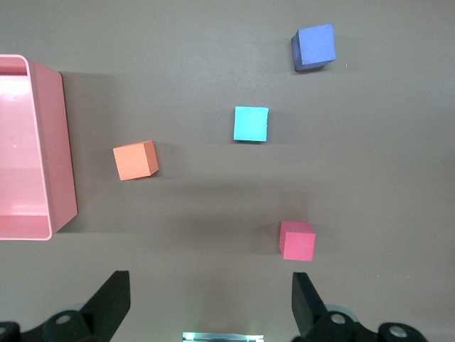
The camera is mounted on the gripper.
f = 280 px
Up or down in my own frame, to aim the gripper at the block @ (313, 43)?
up
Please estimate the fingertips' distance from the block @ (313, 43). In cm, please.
approx. 44.1 cm
